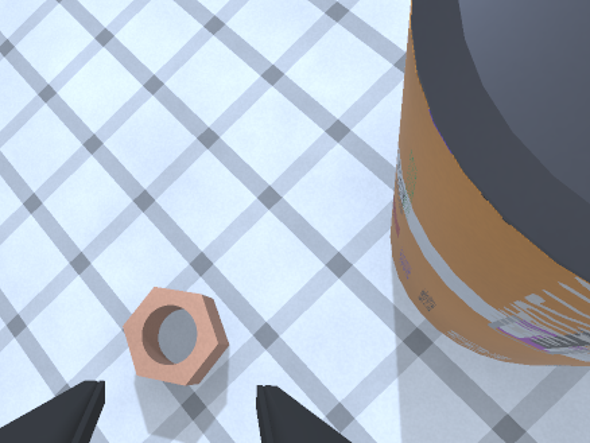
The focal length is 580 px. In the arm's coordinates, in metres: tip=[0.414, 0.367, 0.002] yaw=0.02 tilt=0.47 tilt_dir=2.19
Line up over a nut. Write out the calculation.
Nut: at (148, 337)
Spot straight below the gripper: (234, 385)
Gap right in the picture ~ -0.025 m
Gap up in the picture ~ 0.012 m
Picture right, in the arm's axes = (cos(yaw), sin(yaw)) = (cos(0.02), sin(0.02)) = (1.000, 0.020)
Picture up, in the arm's axes = (-sin(yaw), cos(yaw)) = (-0.020, 1.000)
Move = gap right * picture right + gap up * picture up = -0.025 * (1.000, 0.020) + 0.012 * (-0.020, 1.000) = (-0.025, 0.011) m
New position = tip + move = (0.414, 0.367) + (-0.025, 0.011) = (0.389, 0.378) m
Distance to move = sqrt((-0.025)**2 + 0.011**2) = 0.027 m
Lined up to begin with (within 0.02 m)? 0.027 >= 0.02, so no
